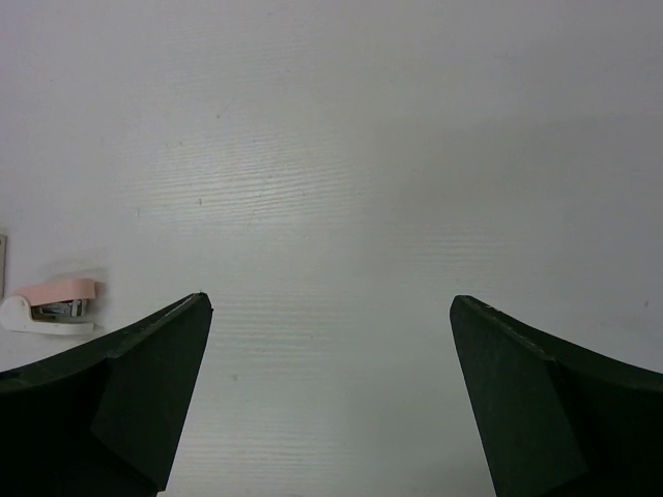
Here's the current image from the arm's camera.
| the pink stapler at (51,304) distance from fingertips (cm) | 25 |
